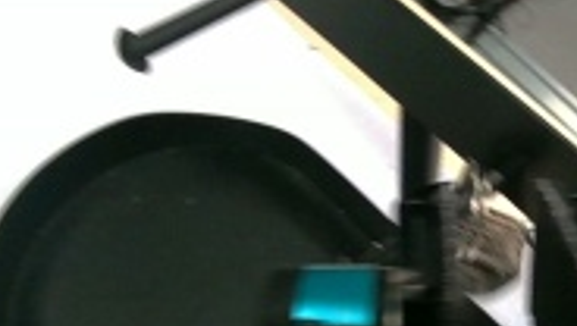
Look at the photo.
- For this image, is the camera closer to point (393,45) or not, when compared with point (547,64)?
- yep
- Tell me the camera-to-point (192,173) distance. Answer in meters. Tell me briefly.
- 0.345 m from the camera.
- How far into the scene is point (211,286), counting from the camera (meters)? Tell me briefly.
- It's roughly 0.313 m from the lens.
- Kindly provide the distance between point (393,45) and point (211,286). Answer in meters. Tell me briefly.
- Around 0.199 m.
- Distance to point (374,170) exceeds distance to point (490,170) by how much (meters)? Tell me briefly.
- 0.219 m, approximately.
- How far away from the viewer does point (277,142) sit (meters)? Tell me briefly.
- The camera is 0.325 m from point (277,142).
